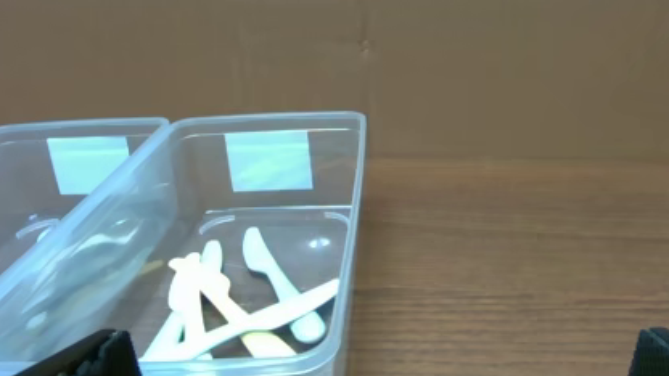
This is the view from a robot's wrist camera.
| sensor-to-surface at (71, 85) distance (mm) | 699 |
| distance from camera to the surface at (653, 148) (mm) | 566 |
| the surface at (95, 45) z distance from camera (mm) | 663 |
| Euclidean distance the surface at (290, 230) to the surface at (319, 200) (mm) | 47 |
| nearer of the surface at (79, 214) and the surface at (319, 200) | surface at (79, 214) |
| camera depth of the surface at (290, 230) (mm) | 506 |
| range to the surface at (444, 66) (mm) | 577 |
